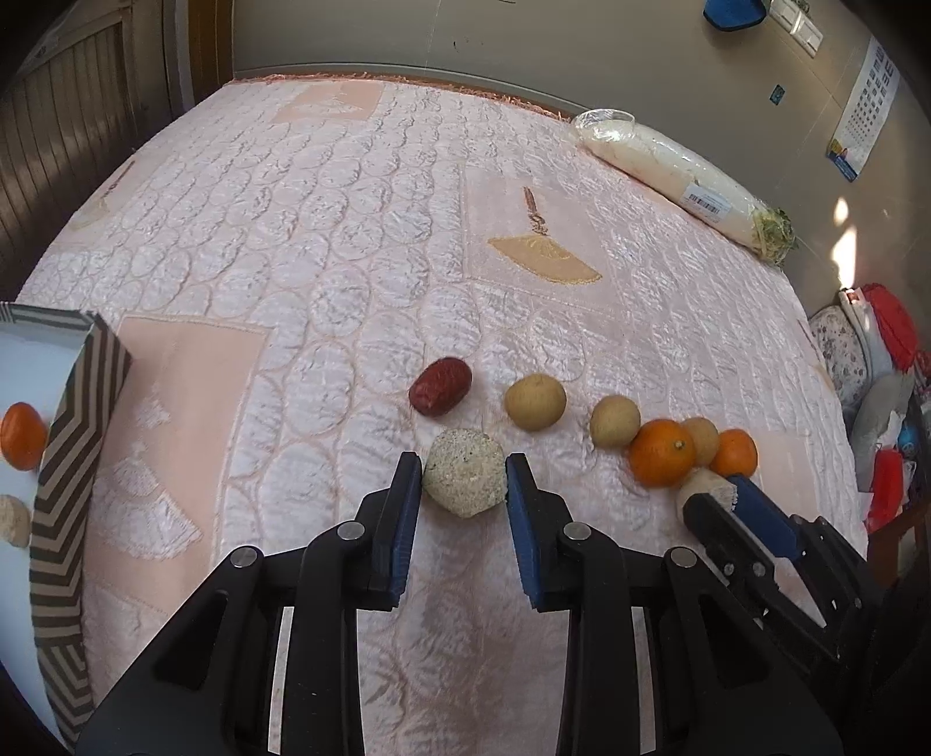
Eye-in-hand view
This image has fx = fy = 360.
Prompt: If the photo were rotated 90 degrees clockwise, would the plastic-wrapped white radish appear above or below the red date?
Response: below

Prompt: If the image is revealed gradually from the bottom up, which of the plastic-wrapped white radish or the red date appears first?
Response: the red date

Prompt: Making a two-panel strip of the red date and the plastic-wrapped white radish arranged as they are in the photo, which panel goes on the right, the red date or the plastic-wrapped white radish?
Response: the plastic-wrapped white radish

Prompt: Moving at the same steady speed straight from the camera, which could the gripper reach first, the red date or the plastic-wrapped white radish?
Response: the red date

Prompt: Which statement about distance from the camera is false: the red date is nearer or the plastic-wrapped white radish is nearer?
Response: the plastic-wrapped white radish is nearer

